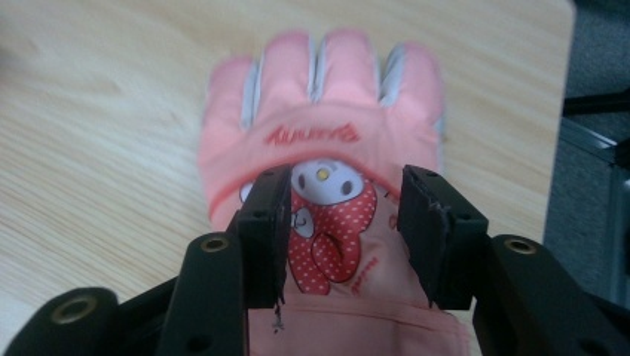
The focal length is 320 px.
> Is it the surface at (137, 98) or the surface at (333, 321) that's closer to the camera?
the surface at (333, 321)
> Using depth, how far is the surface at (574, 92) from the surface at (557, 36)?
110.8 cm
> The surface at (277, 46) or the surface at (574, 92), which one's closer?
the surface at (277, 46)
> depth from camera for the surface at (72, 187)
14.0 cm
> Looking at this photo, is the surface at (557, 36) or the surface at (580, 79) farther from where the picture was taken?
the surface at (580, 79)
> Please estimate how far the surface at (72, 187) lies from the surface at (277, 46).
11.2 cm
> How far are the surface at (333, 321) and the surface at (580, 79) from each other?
142.0 cm
